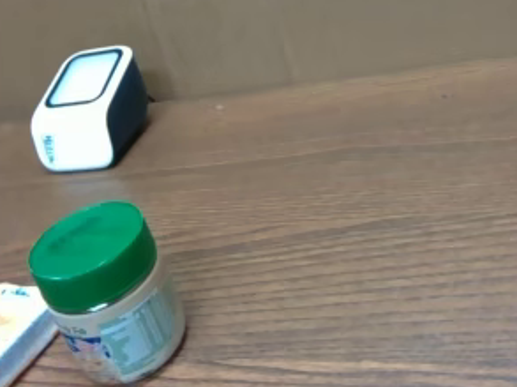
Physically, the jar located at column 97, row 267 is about 0.098 metres in length.
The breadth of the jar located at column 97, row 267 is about 0.062 metres.
